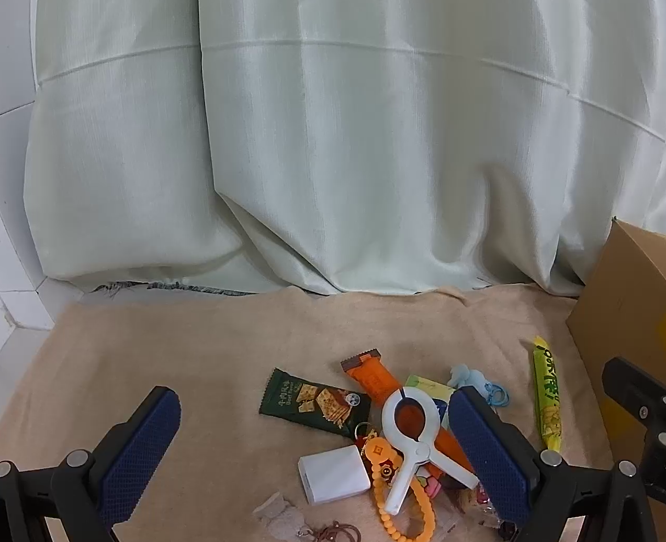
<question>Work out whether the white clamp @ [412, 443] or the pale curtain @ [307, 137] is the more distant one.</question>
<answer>The pale curtain</answer>
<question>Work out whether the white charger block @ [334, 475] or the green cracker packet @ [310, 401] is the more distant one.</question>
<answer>The green cracker packet</answer>
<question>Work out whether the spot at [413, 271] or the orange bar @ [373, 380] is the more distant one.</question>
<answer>The spot at [413, 271]</answer>
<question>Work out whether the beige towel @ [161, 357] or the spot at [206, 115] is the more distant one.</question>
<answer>The beige towel @ [161, 357]</answer>
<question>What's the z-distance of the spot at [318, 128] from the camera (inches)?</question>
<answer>11.7 inches</answer>
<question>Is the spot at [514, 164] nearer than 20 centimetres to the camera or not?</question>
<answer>No</answer>
